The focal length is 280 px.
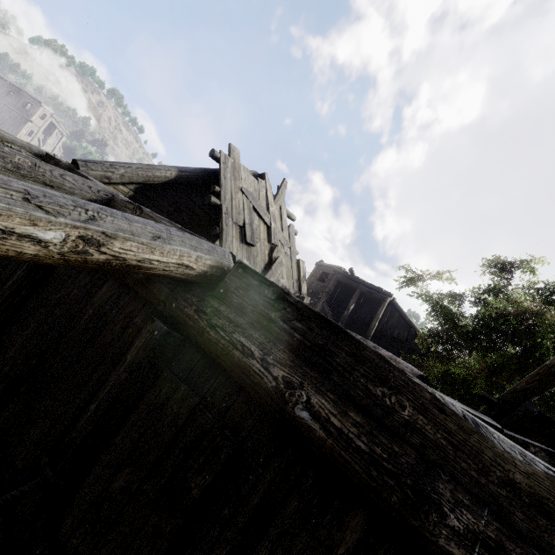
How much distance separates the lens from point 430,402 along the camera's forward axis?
184 centimetres

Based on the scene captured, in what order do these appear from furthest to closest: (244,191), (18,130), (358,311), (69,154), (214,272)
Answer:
(69,154) → (18,130) → (358,311) → (244,191) → (214,272)

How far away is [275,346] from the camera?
2239mm

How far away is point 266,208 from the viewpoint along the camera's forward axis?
8.64 m

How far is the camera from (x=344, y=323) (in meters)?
22.8

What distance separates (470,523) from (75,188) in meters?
4.65

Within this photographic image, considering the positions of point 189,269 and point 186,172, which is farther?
point 186,172

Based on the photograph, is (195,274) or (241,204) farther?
(241,204)

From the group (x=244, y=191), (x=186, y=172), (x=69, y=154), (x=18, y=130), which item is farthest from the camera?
(x=69, y=154)

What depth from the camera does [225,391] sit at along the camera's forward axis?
90.6 inches

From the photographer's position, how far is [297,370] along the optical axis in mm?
2109

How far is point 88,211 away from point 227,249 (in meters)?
4.89

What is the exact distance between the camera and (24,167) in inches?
117

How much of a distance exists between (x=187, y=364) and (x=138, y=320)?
758mm

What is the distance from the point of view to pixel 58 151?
4653 cm

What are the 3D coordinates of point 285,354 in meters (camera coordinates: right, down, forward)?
(0.06, 0.60, 2.20)

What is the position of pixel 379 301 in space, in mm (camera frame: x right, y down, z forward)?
(8910, 2083, 24605)

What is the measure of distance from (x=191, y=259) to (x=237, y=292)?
0.49m

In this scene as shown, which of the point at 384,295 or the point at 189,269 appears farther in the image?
the point at 384,295

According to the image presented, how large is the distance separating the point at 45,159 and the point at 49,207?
4568mm

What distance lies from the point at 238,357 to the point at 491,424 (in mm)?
2435

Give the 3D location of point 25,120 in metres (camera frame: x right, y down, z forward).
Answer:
(-32.47, -20.24, 36.05)

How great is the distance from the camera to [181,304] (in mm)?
2524
